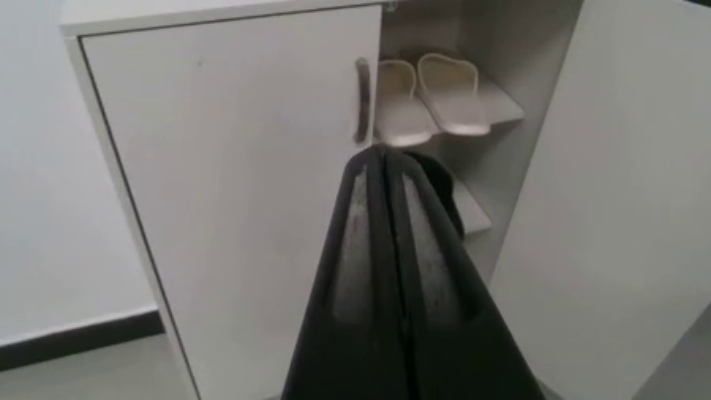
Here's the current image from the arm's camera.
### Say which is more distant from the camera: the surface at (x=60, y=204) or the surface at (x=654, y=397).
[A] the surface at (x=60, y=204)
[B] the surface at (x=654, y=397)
B

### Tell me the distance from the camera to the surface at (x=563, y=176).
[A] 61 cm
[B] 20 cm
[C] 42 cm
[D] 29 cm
A

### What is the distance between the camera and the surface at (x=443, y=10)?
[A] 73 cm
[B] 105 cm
A

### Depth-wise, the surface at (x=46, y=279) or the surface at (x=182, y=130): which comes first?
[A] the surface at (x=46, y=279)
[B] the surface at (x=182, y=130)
B

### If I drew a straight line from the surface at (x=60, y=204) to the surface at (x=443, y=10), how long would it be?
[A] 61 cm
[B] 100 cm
A

